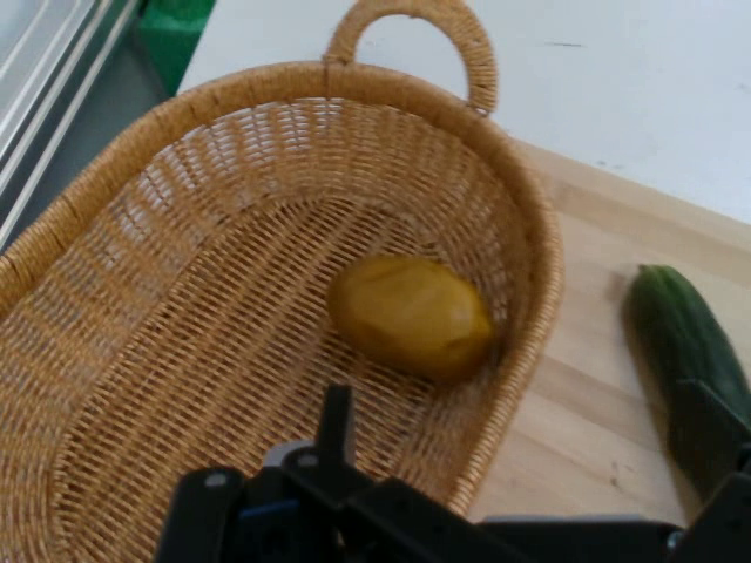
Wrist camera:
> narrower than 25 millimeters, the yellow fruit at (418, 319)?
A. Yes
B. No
B. No
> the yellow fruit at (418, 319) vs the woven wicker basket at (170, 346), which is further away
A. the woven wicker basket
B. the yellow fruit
A. the woven wicker basket
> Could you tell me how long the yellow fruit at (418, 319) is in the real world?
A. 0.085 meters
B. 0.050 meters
A. 0.085 meters
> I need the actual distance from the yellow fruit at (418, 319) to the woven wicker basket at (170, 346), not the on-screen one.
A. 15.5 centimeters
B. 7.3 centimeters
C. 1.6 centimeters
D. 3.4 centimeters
A. 15.5 centimeters
